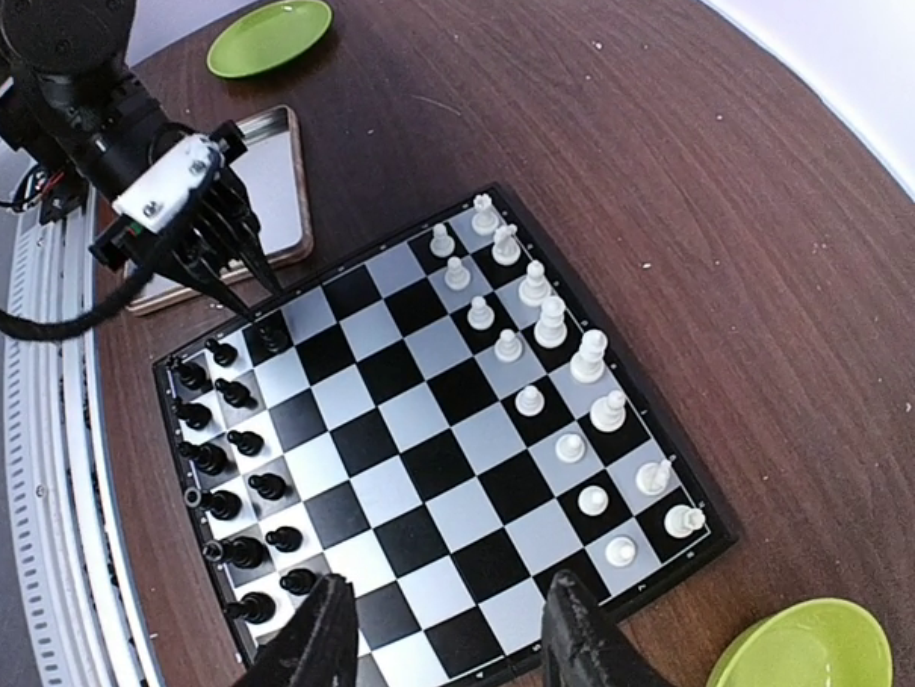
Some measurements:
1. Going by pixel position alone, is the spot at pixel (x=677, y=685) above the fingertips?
No.
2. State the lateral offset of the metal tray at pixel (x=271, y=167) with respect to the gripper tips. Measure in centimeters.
Left 14.9 cm.
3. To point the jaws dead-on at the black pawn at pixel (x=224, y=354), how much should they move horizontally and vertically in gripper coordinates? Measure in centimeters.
Left 14.4 cm and down 6.1 cm.
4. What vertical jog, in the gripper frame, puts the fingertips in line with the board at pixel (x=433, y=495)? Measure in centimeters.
Down 10.8 cm.
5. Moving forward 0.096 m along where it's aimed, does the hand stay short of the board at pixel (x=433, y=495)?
Yes.
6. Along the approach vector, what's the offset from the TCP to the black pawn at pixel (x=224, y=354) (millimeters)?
~220 mm.
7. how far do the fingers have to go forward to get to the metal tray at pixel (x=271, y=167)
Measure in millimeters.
~373 mm.
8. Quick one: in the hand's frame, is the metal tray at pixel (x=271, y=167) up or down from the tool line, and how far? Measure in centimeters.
Up 4.3 cm.
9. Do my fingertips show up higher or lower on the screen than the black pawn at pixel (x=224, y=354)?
Lower.
